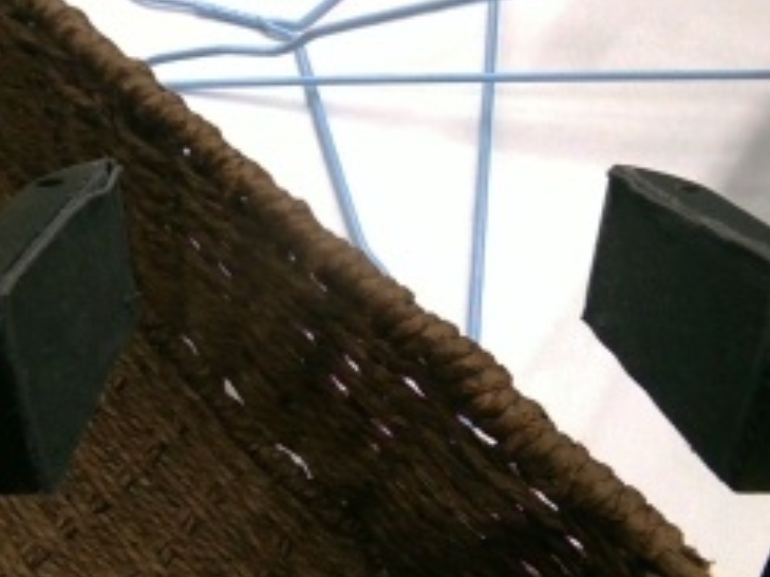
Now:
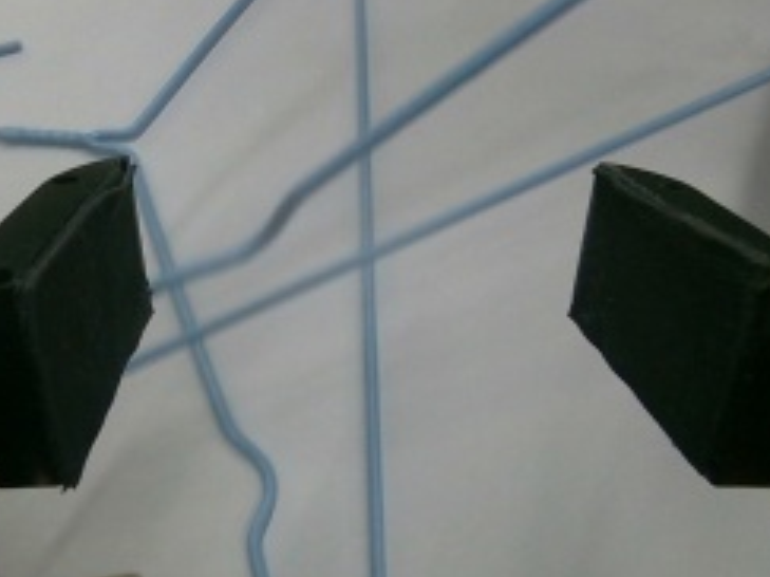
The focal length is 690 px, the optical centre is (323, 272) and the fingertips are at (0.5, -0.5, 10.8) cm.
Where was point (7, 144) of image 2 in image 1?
[200, 15]
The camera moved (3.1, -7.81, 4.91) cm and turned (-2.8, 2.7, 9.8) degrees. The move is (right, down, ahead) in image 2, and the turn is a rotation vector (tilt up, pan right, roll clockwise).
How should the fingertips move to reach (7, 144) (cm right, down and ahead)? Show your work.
Same point in image 1: (200, 15)
Lens distortion: small
Corrected for the turn = (200, 15) rotated by (2.8, -2.7, -9.8) degrees = (117, 1)
Shift in y = 1 - 144 = -143 px
Pixels from centre = 1 - 272 = -271 px
Depth = (focal length · move down - pixels from centre · move ahead) / shift = (690 · (-7.81) - (-271) · 4.91) / (-143) = (-5388.9 - (-1330.61)) / (-143) = -4058.29 / (-143) = 28.4 cm
Right of the camera = (x - centre x) · depth / focal length = (7 - 323) · 28.4 / 690 = -13.0 cm
Down from the camera = (y - centre y) · depth / focal length = (144 - 272) · 28.4 / 690 = -5.3 cm
Offset = (right, down, depth) - fingertips = (-13.0, -5.3, 28.4) - (0.5, -0.5, 10.8) = (-13.5, -4.8, 17.6) cm
Between the fingers? no
